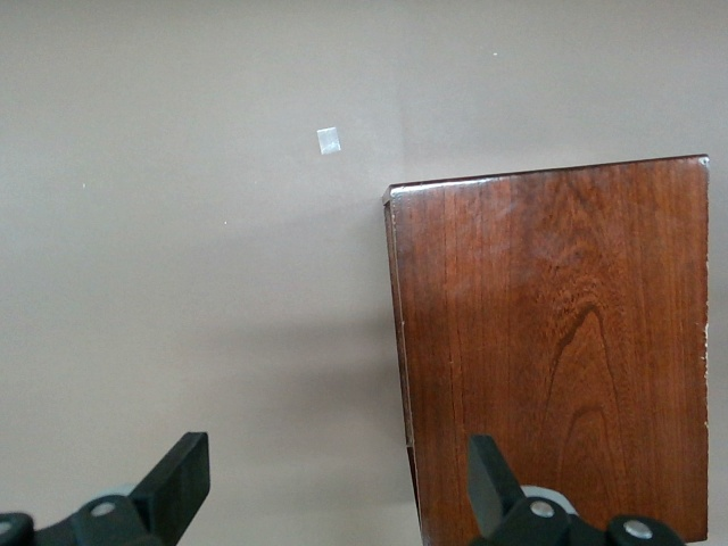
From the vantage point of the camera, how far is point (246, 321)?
1.890 ft

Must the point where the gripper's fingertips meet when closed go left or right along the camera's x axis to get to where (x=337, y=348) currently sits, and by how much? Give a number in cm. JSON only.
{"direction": "left", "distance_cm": 3.0}

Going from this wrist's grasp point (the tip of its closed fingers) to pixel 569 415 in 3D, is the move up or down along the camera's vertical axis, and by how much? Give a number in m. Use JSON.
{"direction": "down", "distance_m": 0.057}

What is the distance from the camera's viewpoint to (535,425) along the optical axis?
14.94 inches

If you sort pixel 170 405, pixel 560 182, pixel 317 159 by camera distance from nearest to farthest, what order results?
pixel 560 182
pixel 317 159
pixel 170 405

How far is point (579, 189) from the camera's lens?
0.353 meters

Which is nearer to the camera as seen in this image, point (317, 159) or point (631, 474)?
point (631, 474)

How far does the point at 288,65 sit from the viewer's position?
1.752ft

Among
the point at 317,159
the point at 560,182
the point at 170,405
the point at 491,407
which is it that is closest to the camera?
the point at 560,182

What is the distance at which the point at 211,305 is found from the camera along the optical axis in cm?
57.3

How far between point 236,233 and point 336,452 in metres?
0.322

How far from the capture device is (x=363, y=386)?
0.589 meters

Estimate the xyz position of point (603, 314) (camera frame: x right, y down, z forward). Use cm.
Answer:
(19.7, 3.1, 36.7)

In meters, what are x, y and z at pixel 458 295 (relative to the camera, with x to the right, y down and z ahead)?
(0.075, 0.014, 0.363)

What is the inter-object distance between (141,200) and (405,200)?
37.6cm

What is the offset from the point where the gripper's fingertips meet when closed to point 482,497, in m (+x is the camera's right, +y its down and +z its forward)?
(0.045, 0.003, -0.034)

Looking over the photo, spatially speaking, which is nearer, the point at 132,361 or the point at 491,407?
the point at 491,407

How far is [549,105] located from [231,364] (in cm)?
52.5

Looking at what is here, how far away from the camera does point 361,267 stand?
568 mm

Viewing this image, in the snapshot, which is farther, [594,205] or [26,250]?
[26,250]

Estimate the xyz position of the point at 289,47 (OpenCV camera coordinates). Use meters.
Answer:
(-0.095, -0.280, 0.531)

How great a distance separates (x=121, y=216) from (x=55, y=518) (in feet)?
1.422

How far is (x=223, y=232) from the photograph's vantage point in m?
0.560

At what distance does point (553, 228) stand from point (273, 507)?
52.5cm

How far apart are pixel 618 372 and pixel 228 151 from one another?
487 mm

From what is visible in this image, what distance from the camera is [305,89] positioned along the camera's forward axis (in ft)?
1.764

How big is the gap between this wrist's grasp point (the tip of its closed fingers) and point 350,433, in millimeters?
459
